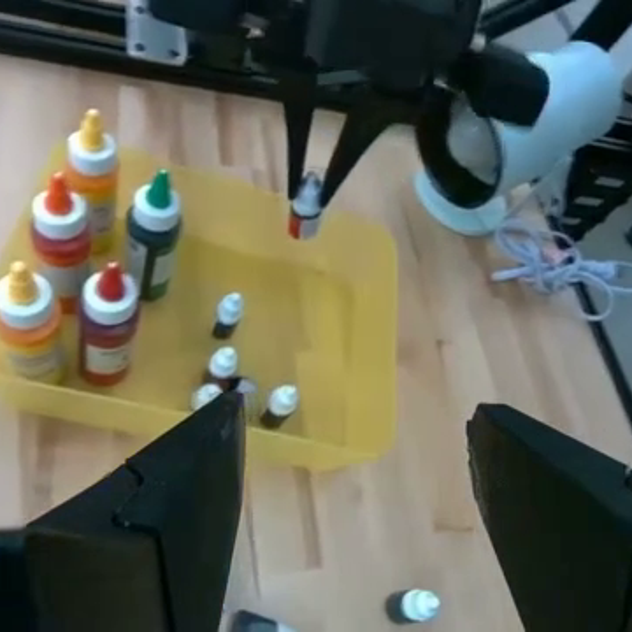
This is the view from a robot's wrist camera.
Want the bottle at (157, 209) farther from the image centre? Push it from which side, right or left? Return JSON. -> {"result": "right"}
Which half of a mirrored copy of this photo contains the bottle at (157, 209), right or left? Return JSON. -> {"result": "right"}
